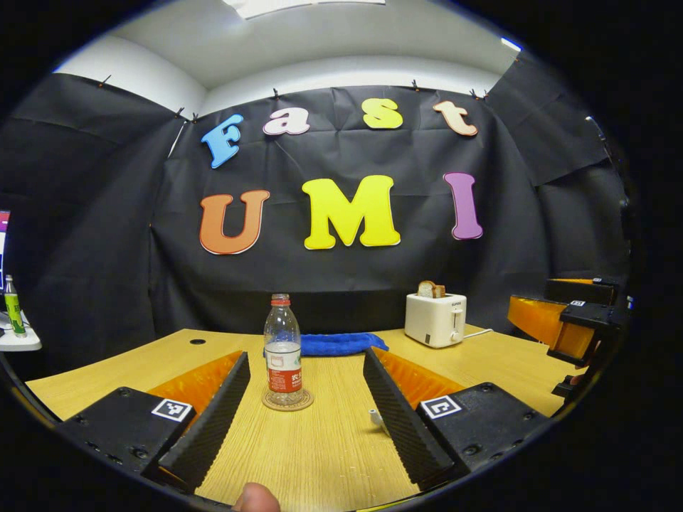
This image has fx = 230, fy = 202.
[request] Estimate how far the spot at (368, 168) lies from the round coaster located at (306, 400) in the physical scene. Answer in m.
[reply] The direct distance between the round coaster located at (306, 400) and the spot at (368, 168) works out to 0.895 m.
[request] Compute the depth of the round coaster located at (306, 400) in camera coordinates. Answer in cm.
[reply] The round coaster located at (306, 400) is at a depth of 30.5 cm.
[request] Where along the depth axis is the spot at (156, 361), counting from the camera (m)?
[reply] From the viewpoint of this photo, the spot at (156, 361) is 0.348 m away.
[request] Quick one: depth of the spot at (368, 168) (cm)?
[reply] The spot at (368, 168) appears at a camera distance of 86.5 cm.
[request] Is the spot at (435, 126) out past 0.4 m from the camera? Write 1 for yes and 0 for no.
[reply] 1
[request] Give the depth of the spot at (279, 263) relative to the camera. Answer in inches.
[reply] From the lens, the spot at (279, 263) is about 30.4 in away.
